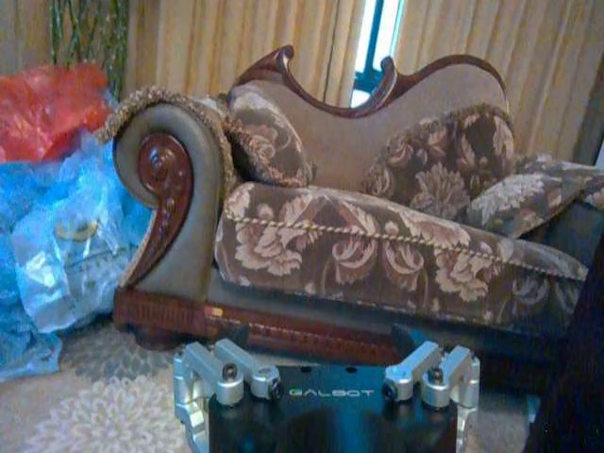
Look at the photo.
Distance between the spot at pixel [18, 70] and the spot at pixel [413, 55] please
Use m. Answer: 2.58 metres.
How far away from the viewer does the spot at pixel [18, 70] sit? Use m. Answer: 1.82 metres.
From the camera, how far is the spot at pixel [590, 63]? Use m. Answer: 2.38 metres.
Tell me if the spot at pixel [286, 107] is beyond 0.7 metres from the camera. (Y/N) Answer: Y.
